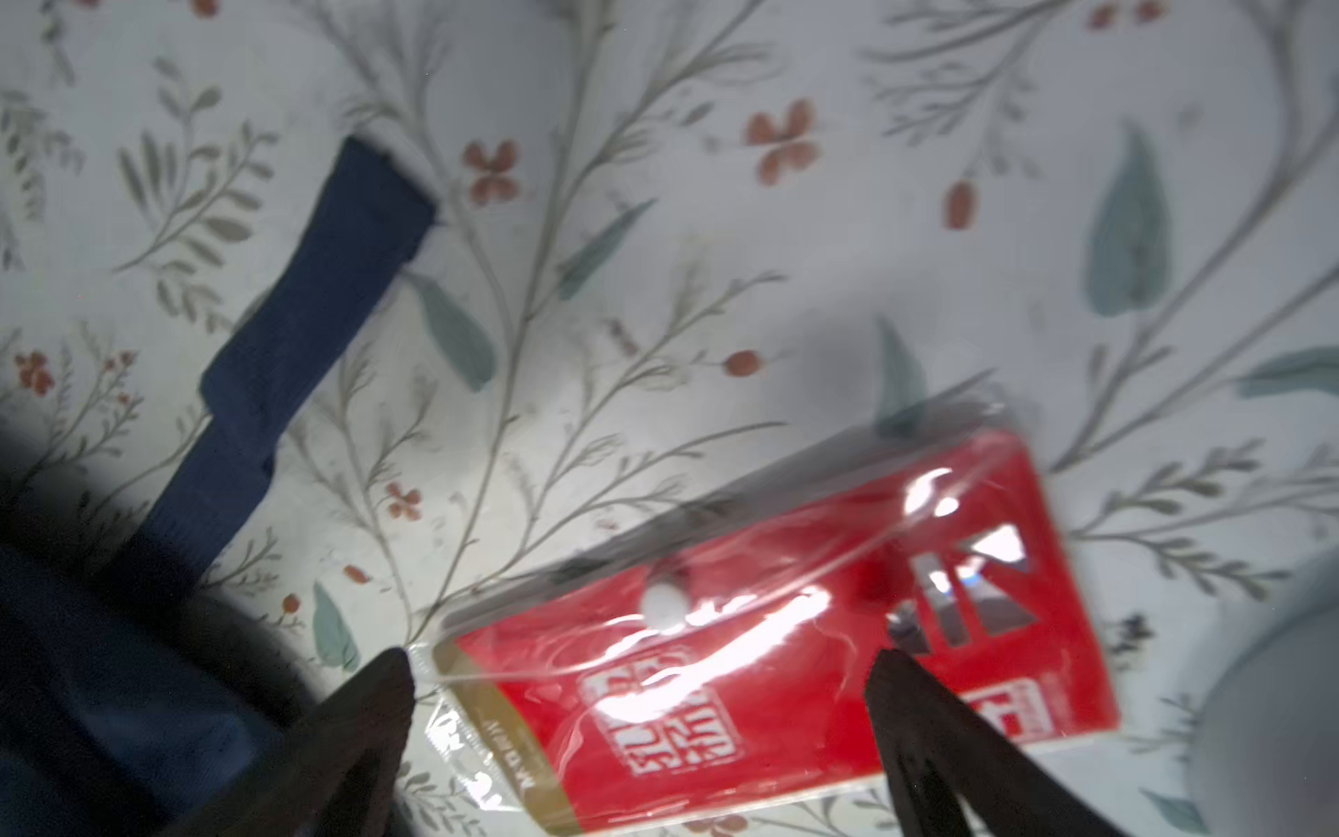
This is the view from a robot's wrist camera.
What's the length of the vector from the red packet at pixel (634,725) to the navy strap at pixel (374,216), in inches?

About 5.5 inches, straight-line.

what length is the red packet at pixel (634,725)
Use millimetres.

164 millimetres, roughly.

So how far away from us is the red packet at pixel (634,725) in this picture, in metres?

Depth: 0.130 metres.

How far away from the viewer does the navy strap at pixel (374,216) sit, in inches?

4.3 inches.

